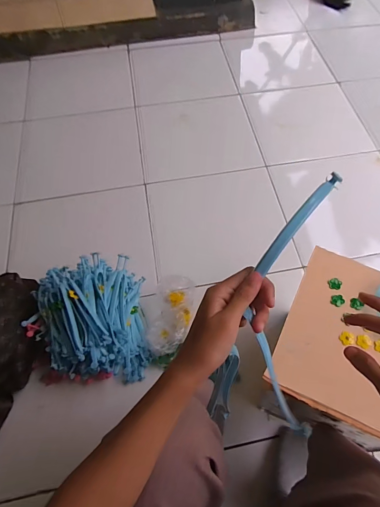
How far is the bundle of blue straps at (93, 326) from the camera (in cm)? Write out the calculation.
Opposite edges: (94, 253), (94, 378)
True span ≈ 27.6 cm
Apparent span = 378 − 253 = 125 px
Focal length ≈ 330 px
Distance from the camera = focal length × true span ÷ apparent span = 330 × 27.6 ÷ 125 = 72.9 cm
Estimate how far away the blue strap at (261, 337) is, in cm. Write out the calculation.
Opposite edges: (332, 173), (297, 431)
True span ≈ 24.4 cm
Apparent span = √((332 − 297)² + (431 − 173)²) = 260 px
Distance from the camera = focal length × true span ÷ apparent span = 330 × 24.4 ÷ 260 = 31.0 cm
